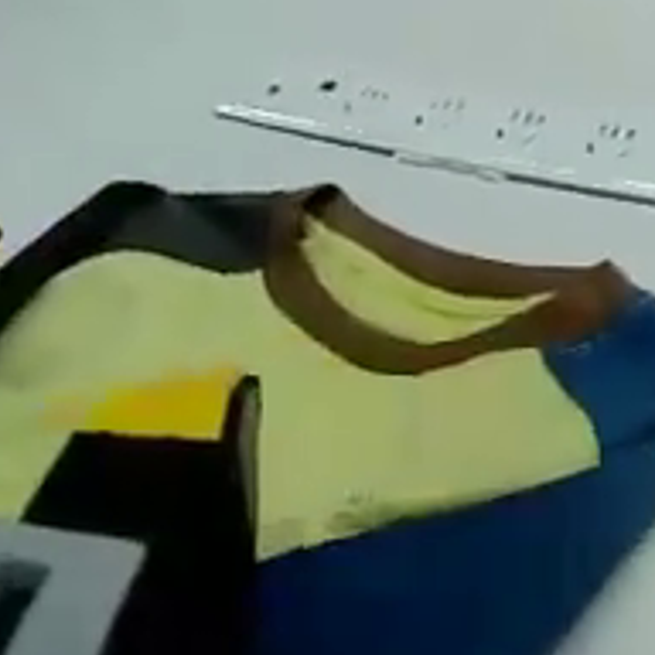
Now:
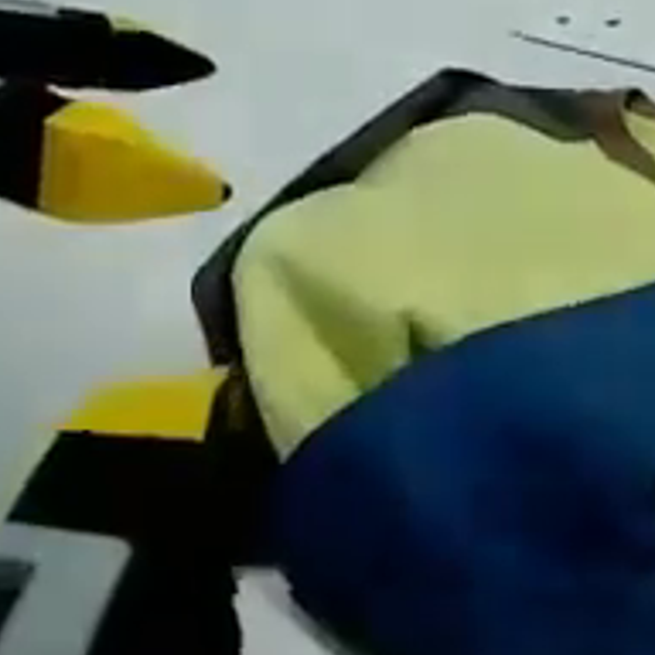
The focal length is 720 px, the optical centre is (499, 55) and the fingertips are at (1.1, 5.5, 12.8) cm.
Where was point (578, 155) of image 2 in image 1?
[237, 294]
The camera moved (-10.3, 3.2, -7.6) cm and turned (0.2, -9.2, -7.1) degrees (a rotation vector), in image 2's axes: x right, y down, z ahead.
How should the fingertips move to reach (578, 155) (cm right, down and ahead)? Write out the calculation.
Match in image 1: (237, 294)
Lens distortion: too large to triangulate
Depth by eye ≈ 33.1 cm
Right of the camera = (x - centre x) × depth / focal length = (578 - 499) × 33.1 / 720 = 3.6 cm
Down from the camera = (y - centre y) × depth / focal length = (155 - 55) × 33.1 / 720 = 4.6 cm
Offset = (right, down, depth) - fingertips = (3.6, 4.6, 33.1) - (1.1, 5.5, 12.8) = (2.5, -0.9, 20.3) cm
Is that point where the fingertips would close? no
